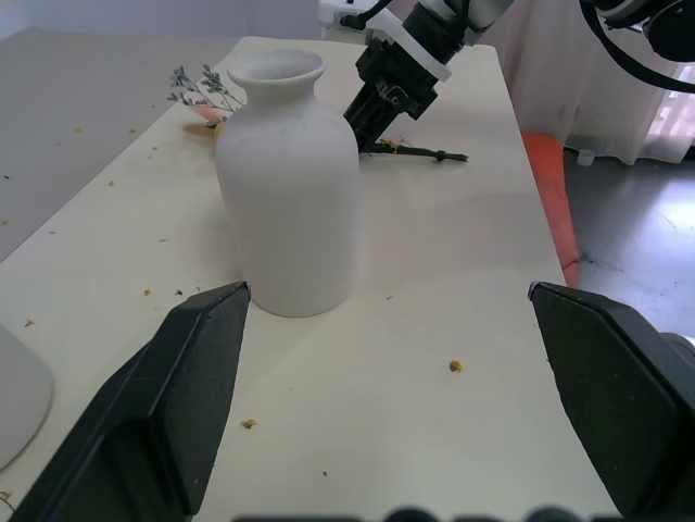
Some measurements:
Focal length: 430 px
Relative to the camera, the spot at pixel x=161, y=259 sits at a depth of 29.9 cm.
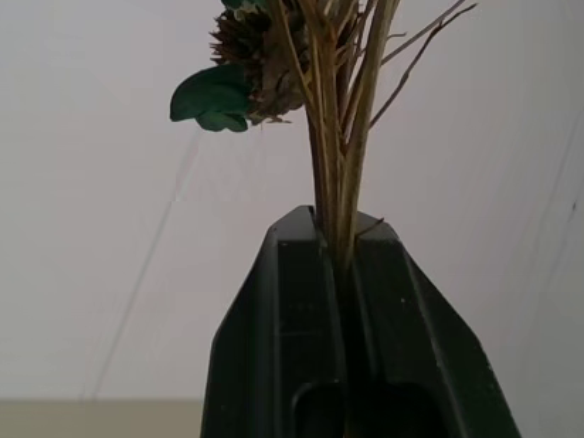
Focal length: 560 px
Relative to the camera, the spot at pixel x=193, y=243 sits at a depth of 63.1 cm.
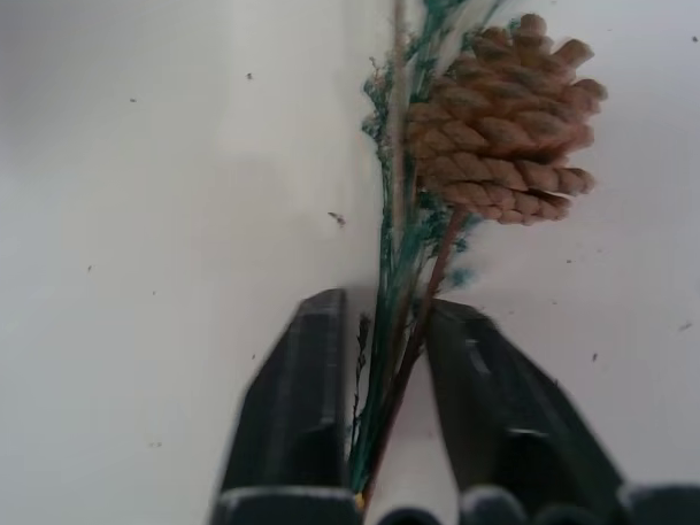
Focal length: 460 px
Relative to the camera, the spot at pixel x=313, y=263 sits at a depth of 11.2 cm.
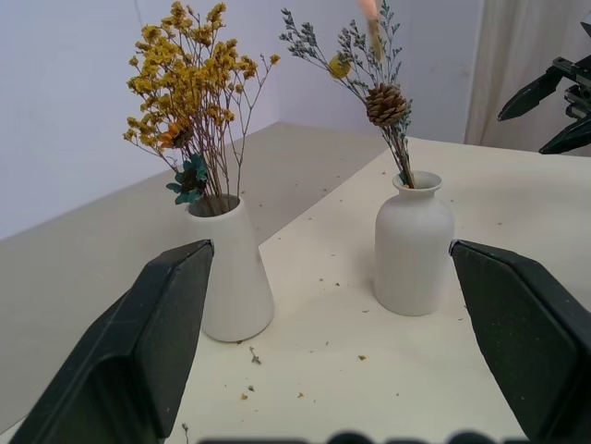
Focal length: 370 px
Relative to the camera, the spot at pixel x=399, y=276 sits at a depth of 35.5 cm.
